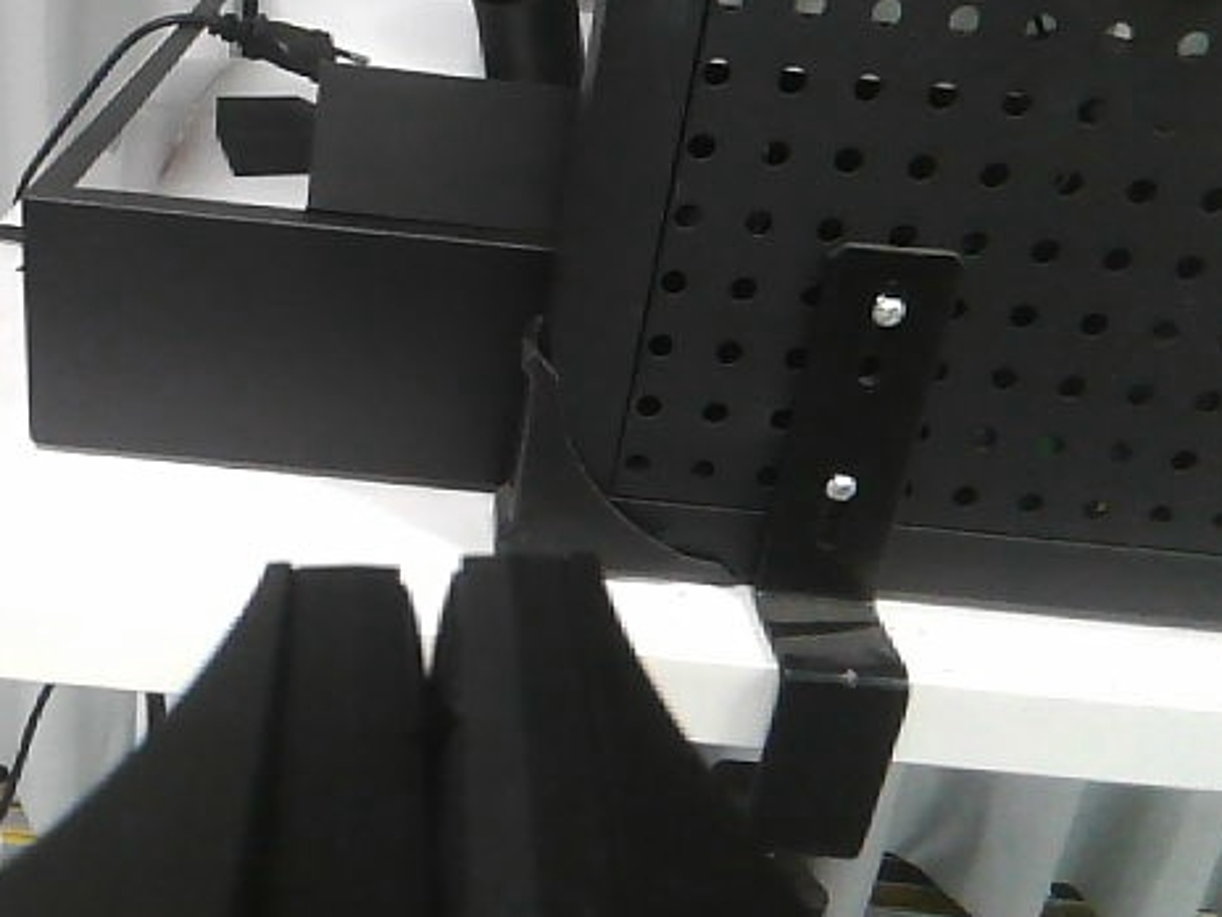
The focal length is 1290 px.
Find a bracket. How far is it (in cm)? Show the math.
Position in the image: (888, 296)
Edges: (804, 850), (878, 246)
Apparent size = sqrt((878 - 804)^2 + (850 - 246)^2) = 609 px
Real size ≈ 14.5 cm
Distance from the camera = focal length * real size / apparent size = 1290 * 14.5 / 609 = 30.7 cm
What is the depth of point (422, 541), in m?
0.33
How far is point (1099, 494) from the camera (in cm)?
30.7
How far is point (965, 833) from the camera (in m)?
1.28
